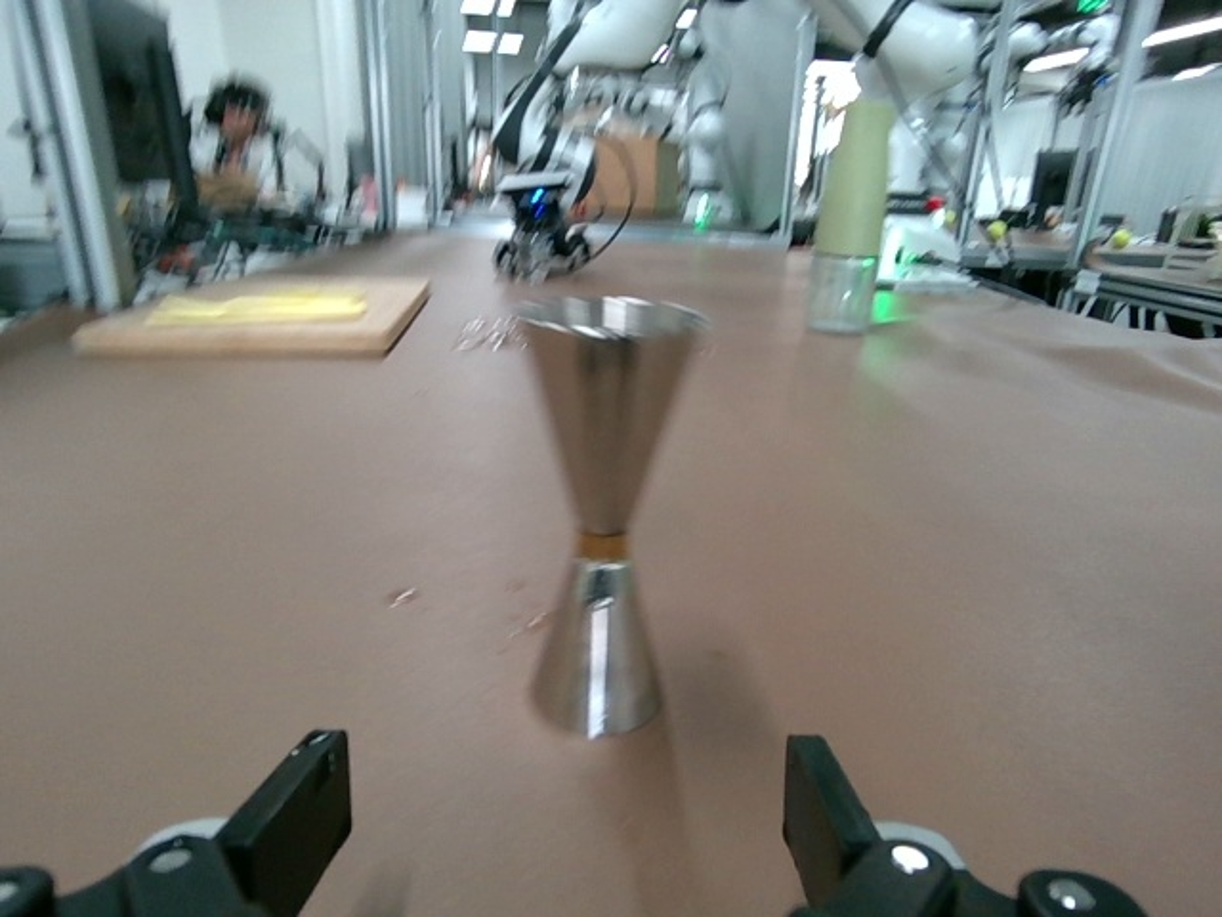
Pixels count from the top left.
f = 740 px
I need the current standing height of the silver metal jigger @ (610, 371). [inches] Its top is 4.5 inches up.
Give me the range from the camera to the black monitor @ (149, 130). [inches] It's about 51.4 inches away.
